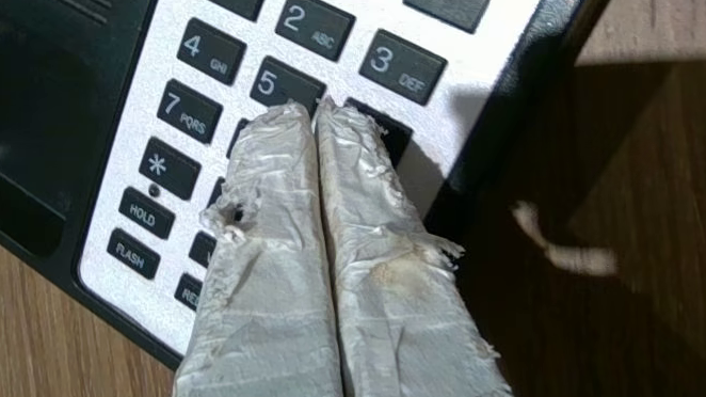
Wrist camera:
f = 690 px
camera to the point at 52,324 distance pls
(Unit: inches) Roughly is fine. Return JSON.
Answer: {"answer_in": 8}
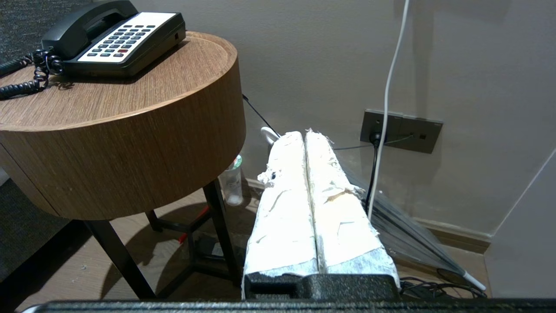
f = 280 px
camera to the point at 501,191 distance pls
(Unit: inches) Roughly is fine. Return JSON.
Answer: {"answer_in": 27}
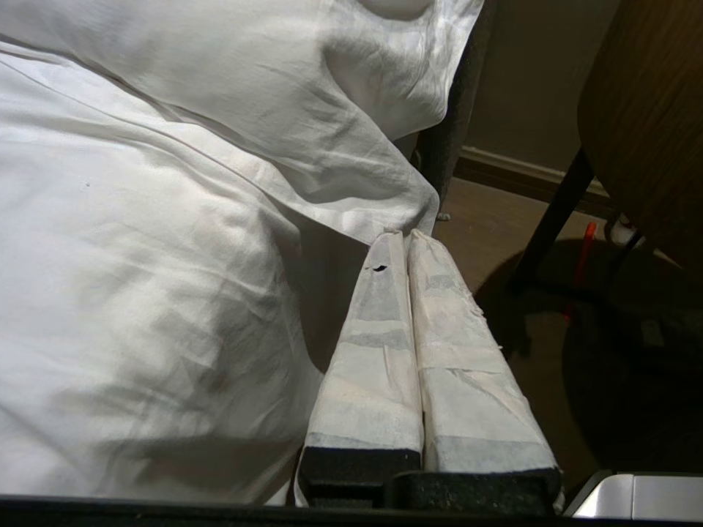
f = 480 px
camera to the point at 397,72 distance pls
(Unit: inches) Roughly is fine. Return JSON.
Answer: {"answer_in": 11}
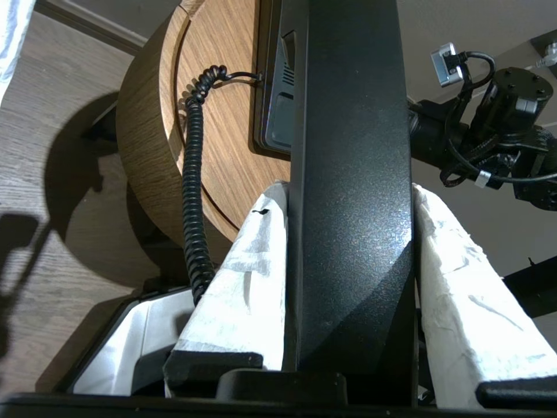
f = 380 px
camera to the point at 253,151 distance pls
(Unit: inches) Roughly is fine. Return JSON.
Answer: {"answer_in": 18}
